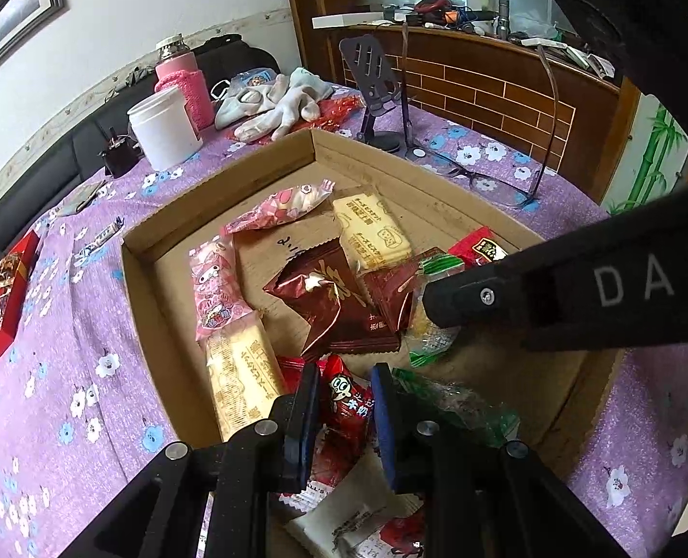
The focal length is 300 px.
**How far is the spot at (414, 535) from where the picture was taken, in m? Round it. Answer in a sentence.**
It's roughly 0.08 metres from the lens.

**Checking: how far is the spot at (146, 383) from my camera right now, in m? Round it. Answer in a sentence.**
The camera is 0.16 metres from the spot at (146, 383).

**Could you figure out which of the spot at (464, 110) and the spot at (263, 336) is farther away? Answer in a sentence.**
The spot at (464, 110) is the farther one.

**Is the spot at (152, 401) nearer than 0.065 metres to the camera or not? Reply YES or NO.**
NO

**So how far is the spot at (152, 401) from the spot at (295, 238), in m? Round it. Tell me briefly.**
~0.15 metres

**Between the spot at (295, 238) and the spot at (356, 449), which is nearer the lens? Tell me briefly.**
The spot at (356, 449), by the look of it.

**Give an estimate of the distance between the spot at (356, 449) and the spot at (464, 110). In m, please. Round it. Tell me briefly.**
Somewhere around 0.95 metres.

